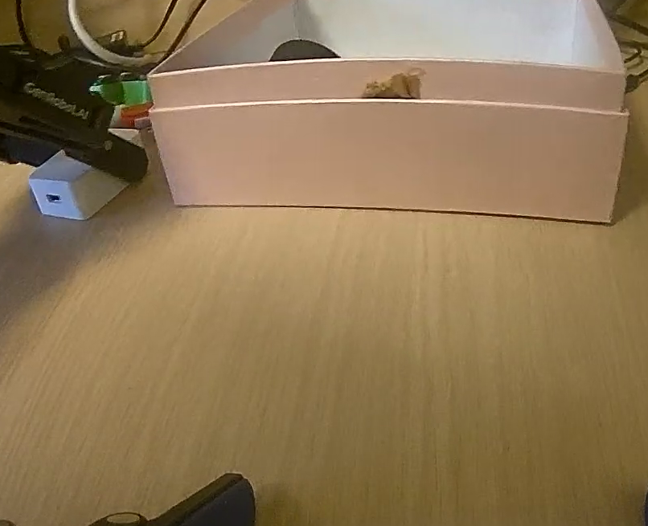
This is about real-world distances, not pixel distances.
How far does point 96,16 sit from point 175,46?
3.57 inches

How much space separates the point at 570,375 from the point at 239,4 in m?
0.43

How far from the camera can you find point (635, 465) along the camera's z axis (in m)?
0.14

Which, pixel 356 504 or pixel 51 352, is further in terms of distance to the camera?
pixel 51 352

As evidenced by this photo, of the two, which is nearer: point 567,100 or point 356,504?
point 356,504

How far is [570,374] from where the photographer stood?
0.543ft

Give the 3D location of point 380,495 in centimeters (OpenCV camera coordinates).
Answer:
(1.3, 5.9, 14.4)

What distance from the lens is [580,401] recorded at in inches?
6.17

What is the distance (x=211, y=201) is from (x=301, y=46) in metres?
0.09

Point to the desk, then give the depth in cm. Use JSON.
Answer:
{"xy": [441, 361], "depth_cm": 17.8}

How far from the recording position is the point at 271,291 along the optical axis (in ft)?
0.71

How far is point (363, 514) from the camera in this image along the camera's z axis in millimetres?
140

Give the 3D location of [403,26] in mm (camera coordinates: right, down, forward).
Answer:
(48, -165, 388)

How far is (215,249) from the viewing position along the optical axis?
0.24 m

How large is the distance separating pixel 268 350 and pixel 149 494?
0.06 meters

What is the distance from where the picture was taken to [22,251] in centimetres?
27.3

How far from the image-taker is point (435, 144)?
232 mm

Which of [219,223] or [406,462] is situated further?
[219,223]
